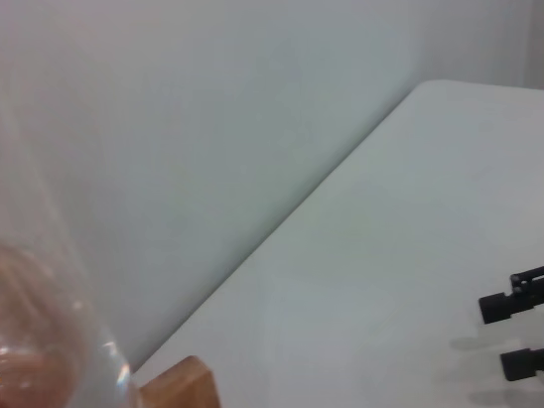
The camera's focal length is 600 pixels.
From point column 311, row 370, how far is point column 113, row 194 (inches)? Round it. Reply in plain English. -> From point column 311, row 370 to point column 113, row 194 it is 7 in.
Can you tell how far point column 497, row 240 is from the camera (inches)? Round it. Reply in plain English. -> Relative to the camera, point column 497, row 240 sits at a depth of 21 in.
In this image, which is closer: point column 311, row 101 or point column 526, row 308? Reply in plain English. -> Of the two, point column 311, row 101 and point column 526, row 308, the one nearest the camera is point column 526, row 308.
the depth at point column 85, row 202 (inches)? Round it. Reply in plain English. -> Along the camera's viewing axis, point column 85, row 202 is 15 in out.
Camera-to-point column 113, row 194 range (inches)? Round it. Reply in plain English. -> The camera is separated from point column 113, row 194 by 16 in.
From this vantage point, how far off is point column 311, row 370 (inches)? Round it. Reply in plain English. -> The range from the camera to point column 311, row 370 is 17 in.
